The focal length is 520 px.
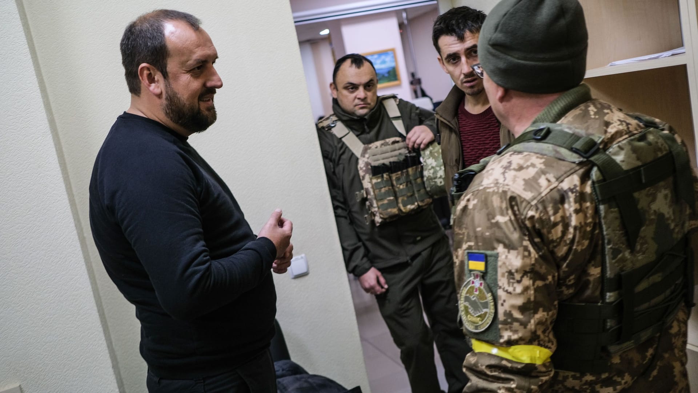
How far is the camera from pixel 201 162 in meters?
1.42

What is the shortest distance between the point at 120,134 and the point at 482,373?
92 cm

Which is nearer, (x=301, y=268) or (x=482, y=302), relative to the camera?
(x=482, y=302)

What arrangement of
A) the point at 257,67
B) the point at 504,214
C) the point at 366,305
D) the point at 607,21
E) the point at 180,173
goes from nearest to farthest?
1. the point at 504,214
2. the point at 180,173
3. the point at 607,21
4. the point at 257,67
5. the point at 366,305

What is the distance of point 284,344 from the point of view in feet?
6.99

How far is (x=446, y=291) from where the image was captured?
2412 mm

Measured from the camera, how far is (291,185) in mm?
2227

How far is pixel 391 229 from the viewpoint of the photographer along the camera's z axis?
7.73 feet

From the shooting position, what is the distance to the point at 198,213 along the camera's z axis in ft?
3.63

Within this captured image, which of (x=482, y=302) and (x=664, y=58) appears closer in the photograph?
(x=482, y=302)

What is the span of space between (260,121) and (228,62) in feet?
0.88

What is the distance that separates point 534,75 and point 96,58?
1.67m

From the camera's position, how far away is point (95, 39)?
6.44ft

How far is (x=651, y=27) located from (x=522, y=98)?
1039mm

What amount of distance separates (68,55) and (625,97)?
2.07 m

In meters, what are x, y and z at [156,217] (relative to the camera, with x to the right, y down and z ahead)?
(-0.39, 0.04, 1.04)

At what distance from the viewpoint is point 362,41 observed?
5.16 metres

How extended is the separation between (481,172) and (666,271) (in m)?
0.43

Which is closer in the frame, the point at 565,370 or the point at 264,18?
the point at 565,370

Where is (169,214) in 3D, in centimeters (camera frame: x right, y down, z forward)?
(-36, 4, 104)

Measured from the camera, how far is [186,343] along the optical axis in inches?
48.1

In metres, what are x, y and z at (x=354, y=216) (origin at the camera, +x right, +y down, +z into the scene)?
(0.02, 0.09, 2.37)

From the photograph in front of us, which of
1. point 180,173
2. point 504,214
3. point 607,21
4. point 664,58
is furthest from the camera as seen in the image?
point 607,21
